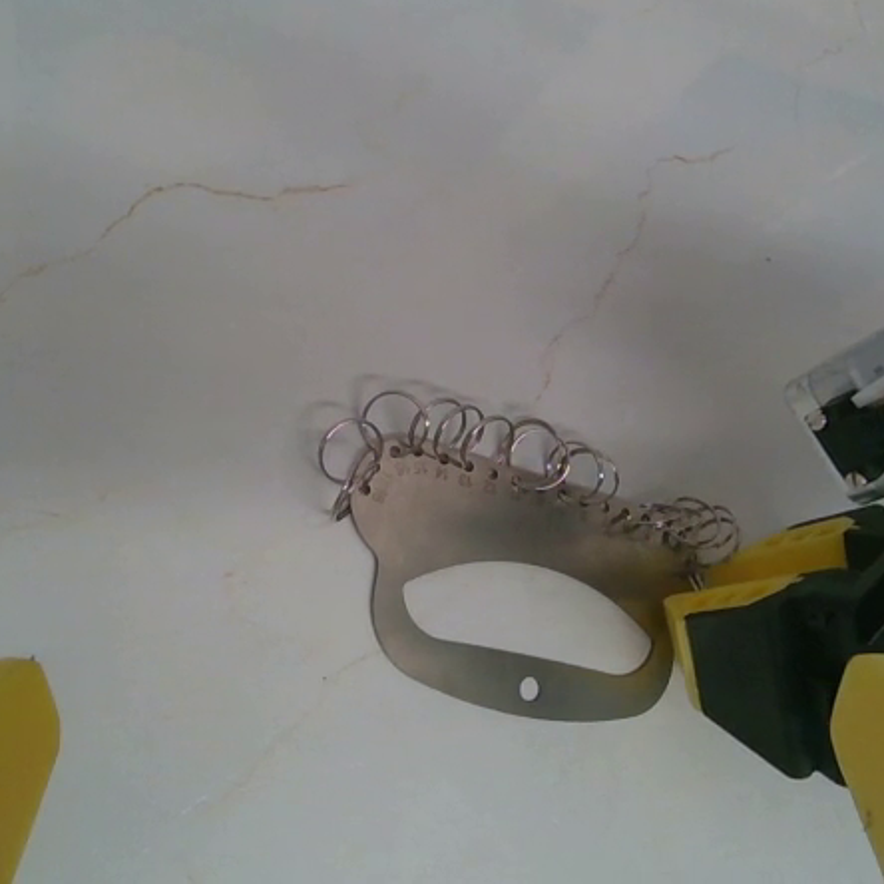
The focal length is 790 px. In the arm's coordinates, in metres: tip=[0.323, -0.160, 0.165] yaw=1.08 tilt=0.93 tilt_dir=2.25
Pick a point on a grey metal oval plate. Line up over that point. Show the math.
Grey metal oval plate: at (427, 516)
Spot straight below the gripper: (194, 709)
Gap right in the image ≈ 0.071 m
Gap up in the image ≈ 0.062 m
Image right, in the arm's axes = (cos(yaw), sin(yaw)) = (cos(1.08), sin(1.08)) = (0.471, 0.882)
Image up, in the arm's axes = (-sin(yaw), cos(yaw)) = (-0.882, 0.471)
Move = gap right * image right + gap up * image up = 0.071 * (0.471, 0.882) + 0.062 * (-0.882, 0.471) = (-0.021, 0.092) m
Goal = tip + move = (0.323, -0.160) + (-0.021, 0.092) = (0.302, -0.068) m
Distance to move = sqrt((-0.021)^2 + 0.092^2) = 0.094 m
Lined up before the move (within 0.02 m)? 0.094 >= 0.02, so no
